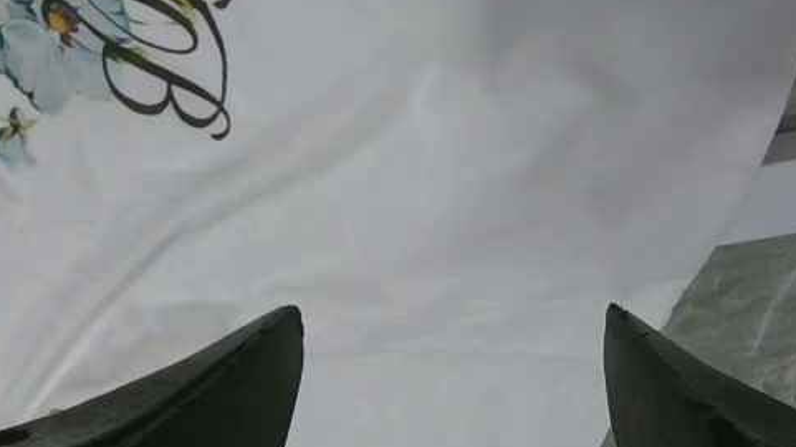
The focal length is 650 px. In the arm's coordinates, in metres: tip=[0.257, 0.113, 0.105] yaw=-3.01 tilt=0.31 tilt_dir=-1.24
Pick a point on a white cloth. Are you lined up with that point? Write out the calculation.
White cloth: pixel (510, 65)
Where the gripper would land: (478, 153)
Offset right in the picture ~ 0.010 m
Offset up in the picture ~ 0.031 m
Picture right, in the arm's axes = (cos(yaw), sin(yaw)) = (cos(-3.01), sin(-3.01)) = (-0.991, -0.131)
Picture up, in the arm's axes = (-sin(yaw), cos(yaw)) = (0.131, -0.991)
Move = offset right * picture right + offset up * picture up = 0.010 * (-0.991, -0.131) + 0.031 * (0.131, -0.991) = (-0.006, -0.032) m
Target = tip + move = (0.257, 0.113) + (-0.006, -0.032) = (0.251, 0.081) m
Length of the move = sqrt((-0.006)**2 + (-0.032)**2) = 0.033 m
Lined up (within 0.02 m)? 0.033 >= 0.02, so no
